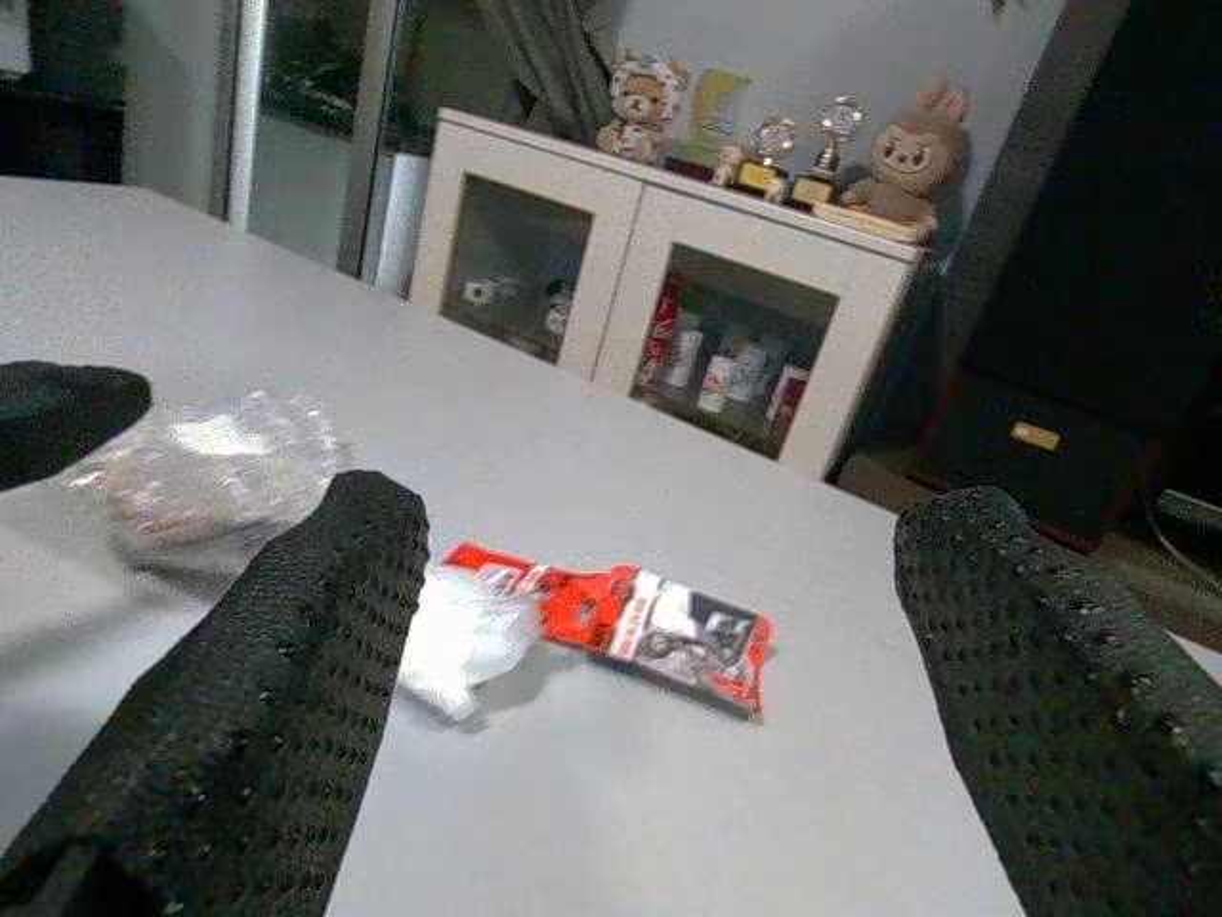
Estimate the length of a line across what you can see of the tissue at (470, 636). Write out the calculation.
Physical span ≈ 5.4 cm
Endpoints: (448, 717), (488, 575)
Span in the image = √((488 − 448)² + (717 − 575)²) = 148 px
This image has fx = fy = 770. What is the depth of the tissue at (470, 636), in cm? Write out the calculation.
Depth = focal length × physical span / span in the image = 770 × 5.4 / 148 = 28.1 cm
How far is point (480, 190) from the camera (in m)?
1.155
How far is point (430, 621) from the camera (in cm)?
28.4
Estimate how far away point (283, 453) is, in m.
0.365
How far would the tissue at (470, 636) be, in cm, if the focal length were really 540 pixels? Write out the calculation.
Depth = focal length × physical span / span in the image = 540 × 5.4 / 148 = 19.7 cm
